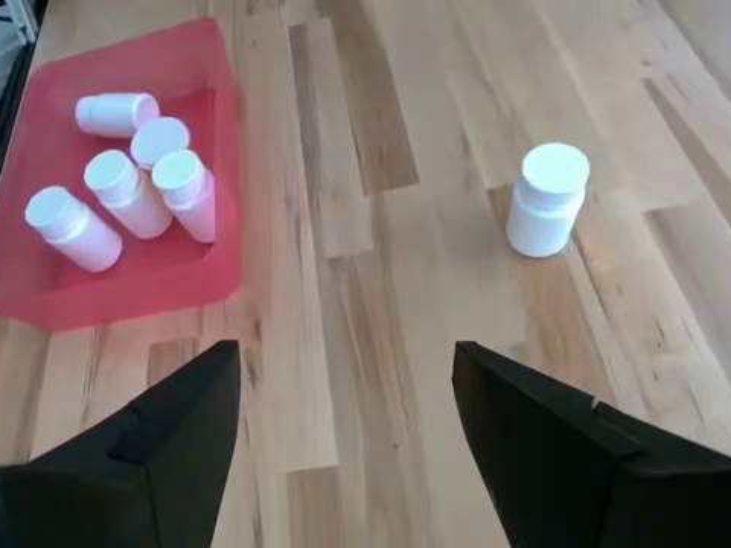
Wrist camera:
<question>Where would the white cap seen at (162,137) land, top or bottom, once the image is given a quarter-turn clockwise?</question>
<answer>Top.</answer>
<question>On a round trip from its current spot to the white cap seen at (162,137) and back, does the gripper's return leg head left in the camera view?</question>
<answer>No.</answer>
<question>Panning which way, left or right, would be a mistake if you want the bottle seen at (76,233) centred in the shot?</question>
<answer>Right.</answer>
<question>If I push the bottle seen at (76,233) from its right side, will it move toward the centre or away from the centre of the photo?</question>
<answer>Away from the centre.</answer>
